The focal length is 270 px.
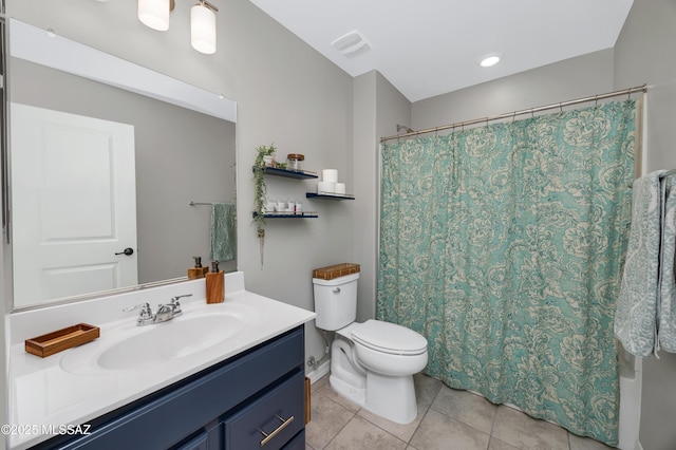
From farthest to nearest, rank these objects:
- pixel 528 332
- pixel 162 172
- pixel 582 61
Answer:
pixel 582 61 → pixel 528 332 → pixel 162 172

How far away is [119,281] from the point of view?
1.11m

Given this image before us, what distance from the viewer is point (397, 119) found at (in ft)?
8.29

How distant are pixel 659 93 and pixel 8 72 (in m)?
2.53

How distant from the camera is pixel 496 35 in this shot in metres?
1.80

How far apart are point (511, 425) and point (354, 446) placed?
38.1 inches

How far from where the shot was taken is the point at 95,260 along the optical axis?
41.5 inches

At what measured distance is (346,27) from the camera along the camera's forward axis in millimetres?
1761

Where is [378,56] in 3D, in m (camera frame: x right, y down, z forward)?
(0.30, -1.26, 2.04)

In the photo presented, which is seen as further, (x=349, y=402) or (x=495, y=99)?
(x=495, y=99)

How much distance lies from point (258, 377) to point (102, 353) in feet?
1.63

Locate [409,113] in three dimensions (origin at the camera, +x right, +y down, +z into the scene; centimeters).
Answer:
(73, -114, 278)

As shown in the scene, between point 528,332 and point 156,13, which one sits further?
point 528,332

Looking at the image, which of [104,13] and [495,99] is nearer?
[104,13]

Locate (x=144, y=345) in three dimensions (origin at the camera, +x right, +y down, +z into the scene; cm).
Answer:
(-72, 45, 101)

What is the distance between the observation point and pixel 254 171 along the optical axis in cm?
155

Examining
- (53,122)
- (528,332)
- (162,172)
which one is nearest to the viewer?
(53,122)

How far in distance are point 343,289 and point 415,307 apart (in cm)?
61

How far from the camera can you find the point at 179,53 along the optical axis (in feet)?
4.15

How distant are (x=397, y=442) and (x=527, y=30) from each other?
8.62ft

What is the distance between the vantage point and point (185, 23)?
1278mm

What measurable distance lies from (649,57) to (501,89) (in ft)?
3.46

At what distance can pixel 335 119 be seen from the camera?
7.08 ft
